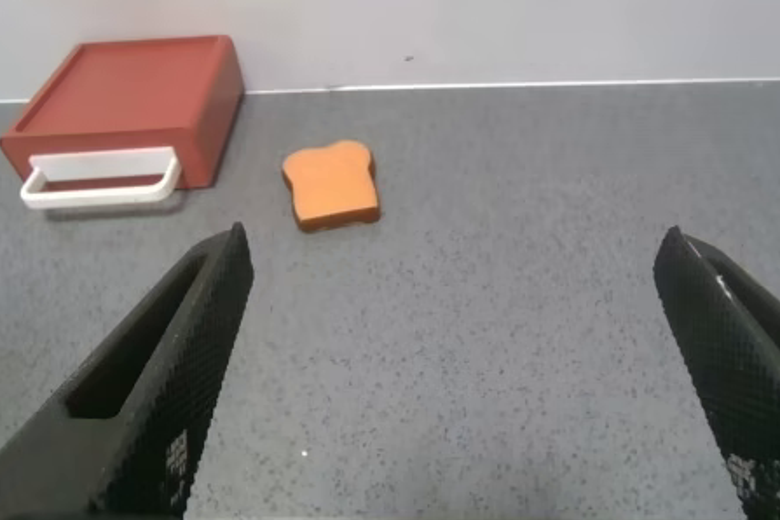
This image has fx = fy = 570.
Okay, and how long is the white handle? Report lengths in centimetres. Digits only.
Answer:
15.6
